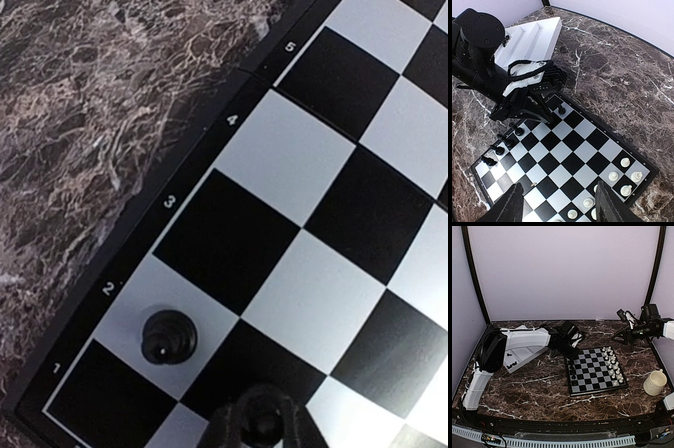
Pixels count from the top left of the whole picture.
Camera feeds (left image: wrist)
Length of the straight line joining point x=74, y=322 and the free black pawn at x=168, y=338? Answer in cm. Leave out the unit. Answer: 3.2
What's the z-distance of point x=74, y=322 from the camera? Answer in cm. Leave out the unit. Answer: 11.2
Which one is deeper in the image, the free black pawn at x=168, y=338 or point x=186, y=60? Answer: point x=186, y=60
Checking: how far is point x=186, y=60 from point x=0, y=222? Answer in cm. Leave out the unit. Answer: 9.3
I'd like to know the distance between point x=244, y=445 and point x=417, y=157. Answer in cm. Leave out the unit. Answer: 9.8
Depth order question: does point x=244, y=445 come after point x=0, y=222 going away from the camera? Reply YES or NO. Answer: NO
